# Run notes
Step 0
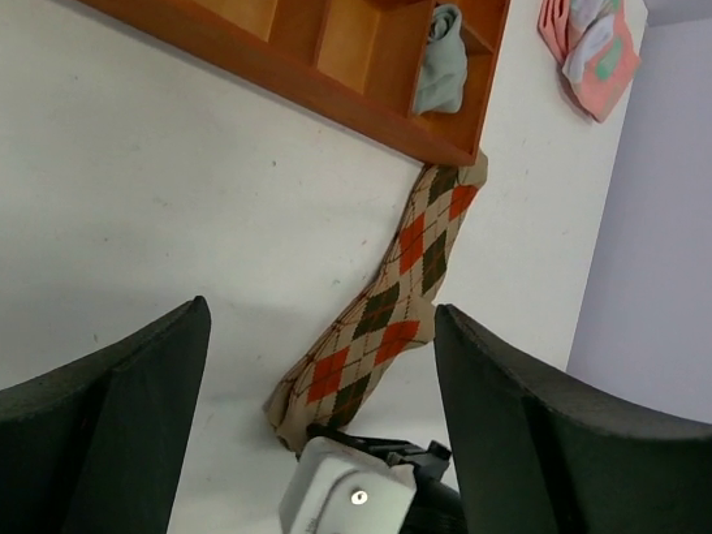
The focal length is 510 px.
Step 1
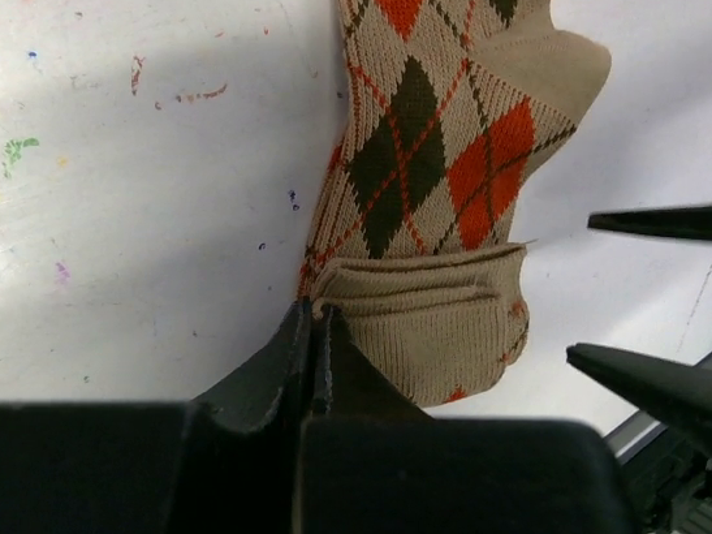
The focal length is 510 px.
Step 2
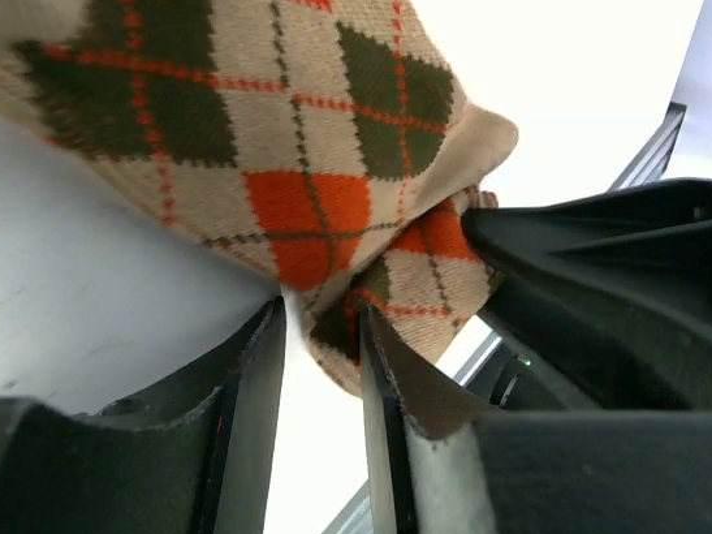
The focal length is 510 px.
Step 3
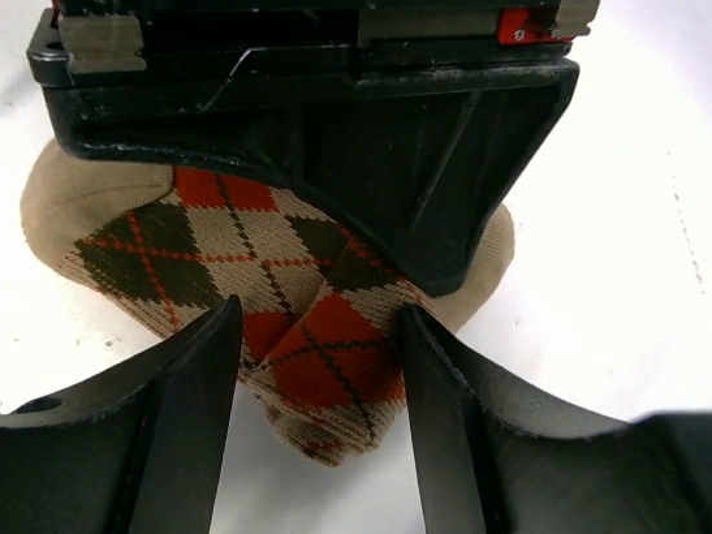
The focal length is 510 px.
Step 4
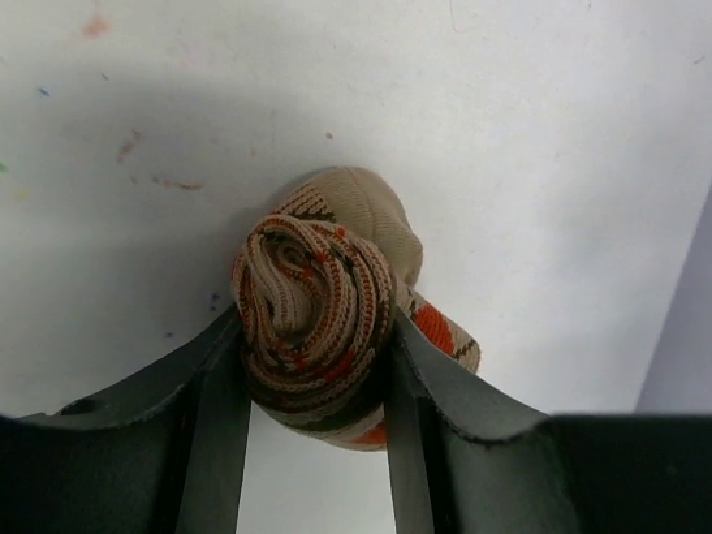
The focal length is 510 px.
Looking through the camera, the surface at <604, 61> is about two hundred sixty-four millimetres away.
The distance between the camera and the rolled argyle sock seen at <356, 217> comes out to one hundred forty-nine millimetres.
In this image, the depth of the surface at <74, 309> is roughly one hundred twenty-seven millimetres.
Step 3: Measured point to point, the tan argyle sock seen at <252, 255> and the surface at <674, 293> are one hundred eighty-eight millimetres apart.
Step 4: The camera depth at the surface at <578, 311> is three hundred thirty-seven millimetres.
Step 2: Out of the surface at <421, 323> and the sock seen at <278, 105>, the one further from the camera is the surface at <421, 323>.
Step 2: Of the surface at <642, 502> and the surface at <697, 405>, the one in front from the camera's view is the surface at <642, 502>.
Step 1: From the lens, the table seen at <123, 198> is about one hundred twenty-four millimetres away.
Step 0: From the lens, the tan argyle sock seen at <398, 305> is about four hundred seven millimetres away.
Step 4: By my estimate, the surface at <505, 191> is two hundred thirty-nine millimetres from the camera.
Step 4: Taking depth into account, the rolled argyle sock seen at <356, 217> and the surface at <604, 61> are one hundred ninety-six millimetres apart.
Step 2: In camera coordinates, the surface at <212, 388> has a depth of eighty-four millimetres.
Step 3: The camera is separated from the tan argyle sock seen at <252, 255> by one hundred seventy millimetres.
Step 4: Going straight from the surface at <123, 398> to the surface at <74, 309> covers sixty-one millimetres.
